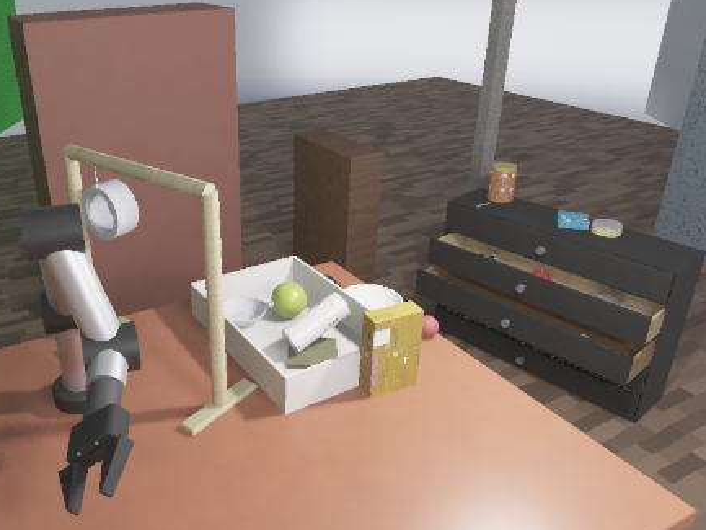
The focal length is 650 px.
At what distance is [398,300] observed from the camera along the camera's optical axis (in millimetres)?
1420

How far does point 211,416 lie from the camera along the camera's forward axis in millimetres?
1062

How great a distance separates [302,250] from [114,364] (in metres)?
2.014

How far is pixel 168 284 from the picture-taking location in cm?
256.7

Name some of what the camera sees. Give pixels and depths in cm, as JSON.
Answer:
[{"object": "box", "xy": [390, 348], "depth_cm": 113.2}, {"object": "bowl", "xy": [243, 310], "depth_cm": 137.6}, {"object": "can", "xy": [315, 322], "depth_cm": 122.5}]

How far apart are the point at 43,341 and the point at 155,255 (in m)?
1.268

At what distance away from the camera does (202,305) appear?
1.303m

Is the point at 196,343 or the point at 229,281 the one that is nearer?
the point at 196,343

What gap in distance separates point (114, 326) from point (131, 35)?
1533mm

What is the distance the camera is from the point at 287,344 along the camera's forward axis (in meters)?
1.282

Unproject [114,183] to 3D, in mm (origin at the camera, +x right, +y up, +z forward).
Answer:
(-422, 144, 1096)

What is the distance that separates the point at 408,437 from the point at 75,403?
55.2cm

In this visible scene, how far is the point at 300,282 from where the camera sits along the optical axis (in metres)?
1.473

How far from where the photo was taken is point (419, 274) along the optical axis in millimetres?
2398

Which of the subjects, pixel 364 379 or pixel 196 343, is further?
pixel 196 343

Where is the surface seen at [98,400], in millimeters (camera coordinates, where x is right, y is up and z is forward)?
(-339, -183, 827)

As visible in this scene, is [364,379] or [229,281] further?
[229,281]

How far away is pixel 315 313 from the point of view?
123.1 cm
